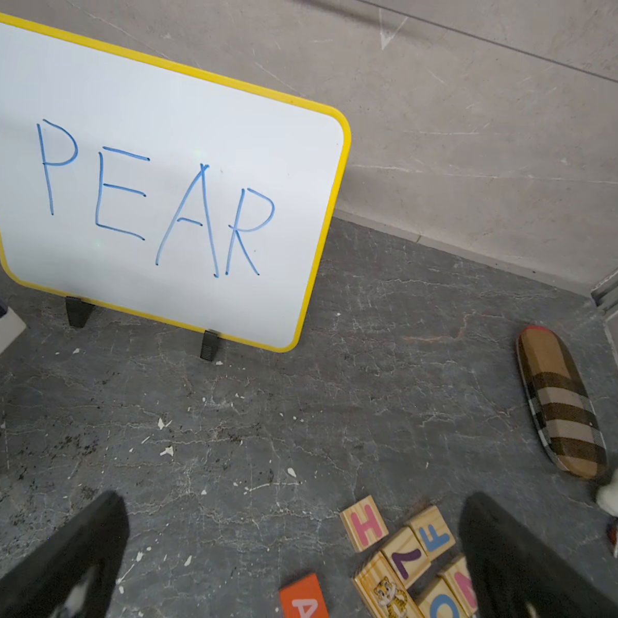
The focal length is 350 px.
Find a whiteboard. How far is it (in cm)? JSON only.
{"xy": [161, 174], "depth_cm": 28.2}
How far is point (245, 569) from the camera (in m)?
0.27
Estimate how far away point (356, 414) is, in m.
0.36
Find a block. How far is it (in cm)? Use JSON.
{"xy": [364, 524], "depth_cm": 29.0}
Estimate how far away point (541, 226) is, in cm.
49.8
